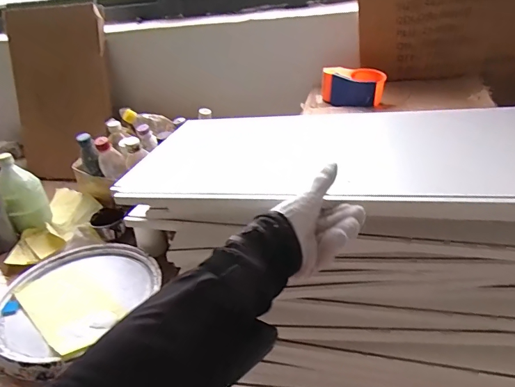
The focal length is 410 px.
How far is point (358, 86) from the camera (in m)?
0.877
